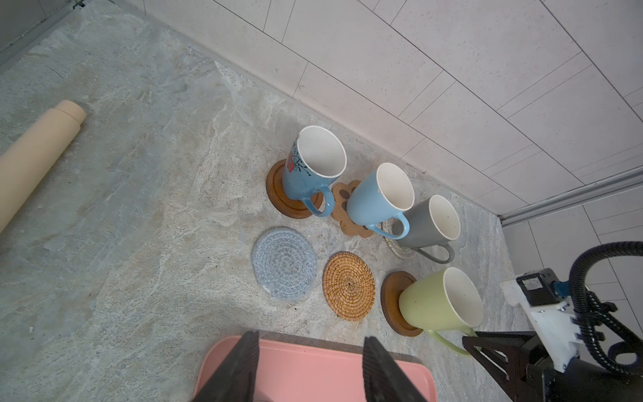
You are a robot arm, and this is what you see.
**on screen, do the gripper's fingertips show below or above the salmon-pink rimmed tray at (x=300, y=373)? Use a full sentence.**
In the image, the gripper's fingertips are above the salmon-pink rimmed tray at (x=300, y=373).

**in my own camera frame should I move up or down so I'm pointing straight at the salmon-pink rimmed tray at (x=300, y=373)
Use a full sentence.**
In my own camera frame, to point at the salmon-pink rimmed tray at (x=300, y=373) I have to go down.

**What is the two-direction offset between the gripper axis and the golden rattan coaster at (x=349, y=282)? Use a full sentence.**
To center the golden rattan coaster at (x=349, y=282) on the tool axis, the gripper moves 3 inches right and 7 inches down.

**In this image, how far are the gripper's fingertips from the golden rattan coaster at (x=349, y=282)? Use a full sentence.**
The straight-line distance between the gripper tips and the golden rattan coaster at (x=349, y=282) is 12 inches.

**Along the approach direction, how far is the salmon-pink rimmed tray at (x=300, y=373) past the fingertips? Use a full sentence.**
The remaining forward travel before the fingers are even with the salmon-pink rimmed tray at (x=300, y=373) is 5 inches.

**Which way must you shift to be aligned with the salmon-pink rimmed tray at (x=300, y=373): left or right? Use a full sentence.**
The lateral correction needed for the salmon-pink rimmed tray at (x=300, y=373) is to the left.

